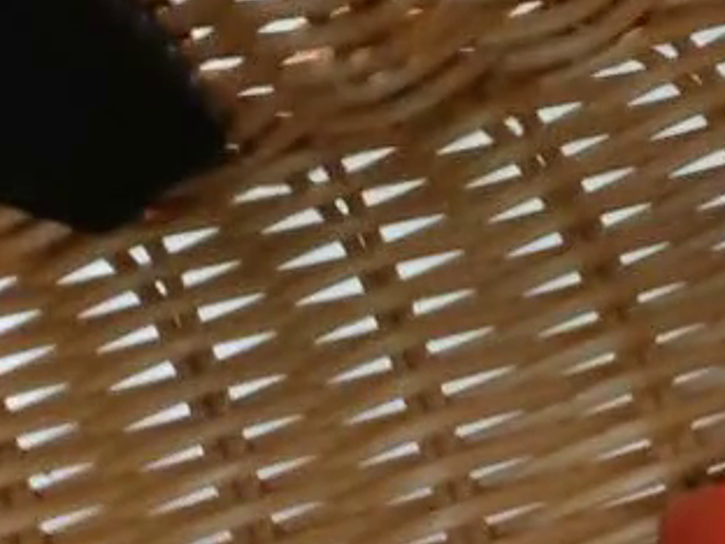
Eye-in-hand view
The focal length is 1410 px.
Where in the image can you see the weave? (433, 280)
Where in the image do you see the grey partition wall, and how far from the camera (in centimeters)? Not in frame
Compute the depth of the surface at (398, 103) in camera coordinates. Round it. 19 cm
Can you measure the surface at (405, 40) to the surface at (94, 507)? Round it. 7 cm
